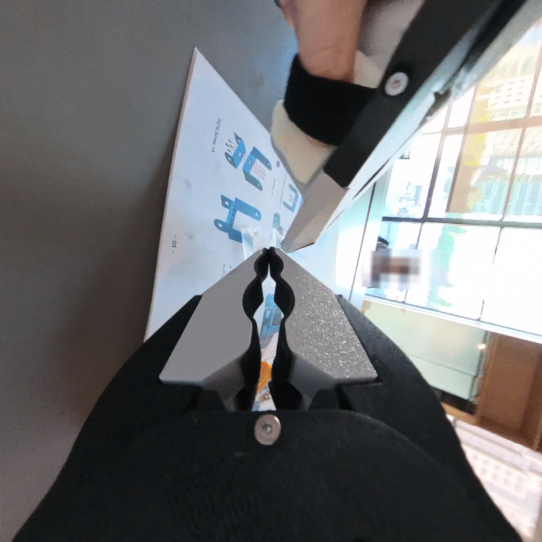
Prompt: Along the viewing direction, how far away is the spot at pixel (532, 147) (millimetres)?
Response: Depth: 2605 mm.

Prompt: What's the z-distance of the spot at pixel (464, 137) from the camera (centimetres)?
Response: The spot at pixel (464, 137) sits about 295.7 cm away.

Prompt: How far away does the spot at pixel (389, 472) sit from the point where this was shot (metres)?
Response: It's 0.044 m away.

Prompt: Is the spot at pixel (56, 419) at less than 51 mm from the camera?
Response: no

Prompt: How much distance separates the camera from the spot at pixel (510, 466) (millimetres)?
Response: It's 2351 mm away.

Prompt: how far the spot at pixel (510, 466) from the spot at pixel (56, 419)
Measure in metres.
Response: It's about 3.939 m.

